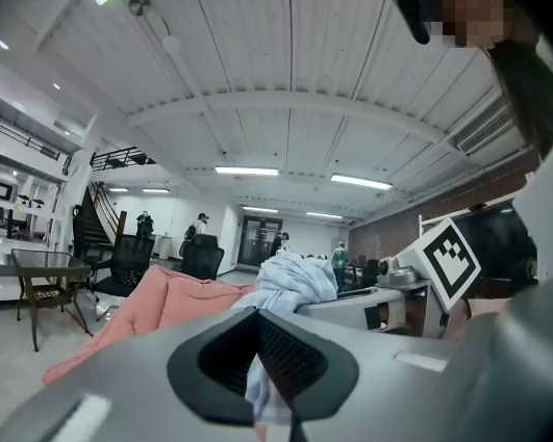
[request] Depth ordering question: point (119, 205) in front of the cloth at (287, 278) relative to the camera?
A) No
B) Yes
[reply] A) No
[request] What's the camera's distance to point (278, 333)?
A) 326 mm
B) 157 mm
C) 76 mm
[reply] C) 76 mm
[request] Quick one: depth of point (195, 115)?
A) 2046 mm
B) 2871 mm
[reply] A) 2046 mm
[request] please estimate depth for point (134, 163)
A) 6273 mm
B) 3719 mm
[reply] B) 3719 mm
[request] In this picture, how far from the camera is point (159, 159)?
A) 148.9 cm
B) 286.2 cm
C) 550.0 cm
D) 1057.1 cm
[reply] B) 286.2 cm
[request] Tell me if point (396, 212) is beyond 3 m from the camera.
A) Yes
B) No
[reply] A) Yes
